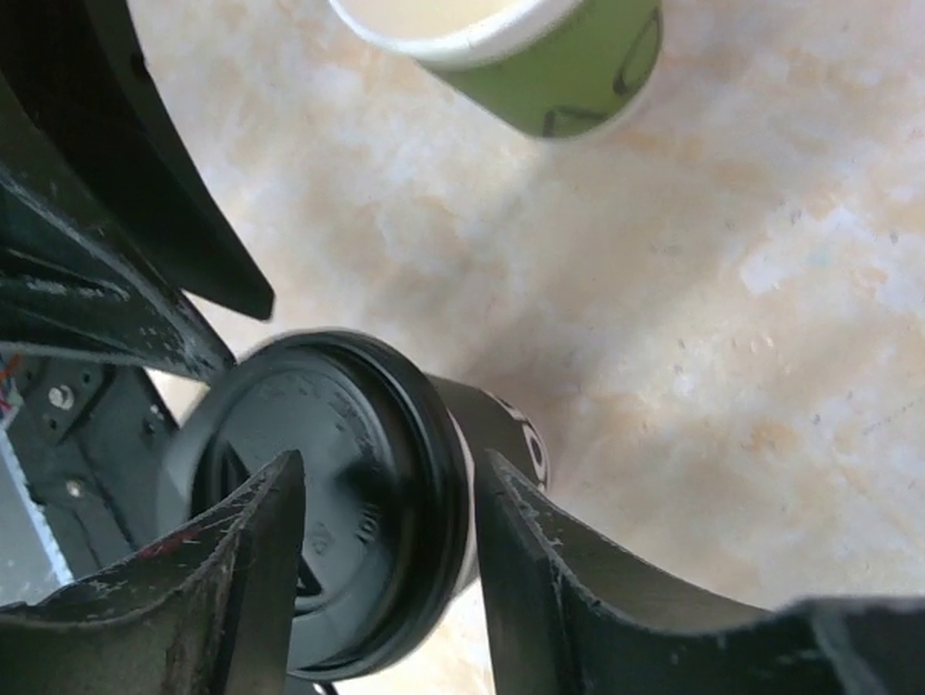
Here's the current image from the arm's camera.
Operator: Under 13 millimeters from my fingertips to the black lid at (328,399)? (yes/no)
Robot: no
Operator: How far is the green paper cup displaced sideways from the gripper fingers (mm)? Use signs: + is left.
Robot: -43
Operator: How far back from the lens is the green paper cup (mm)?
Robot: 179
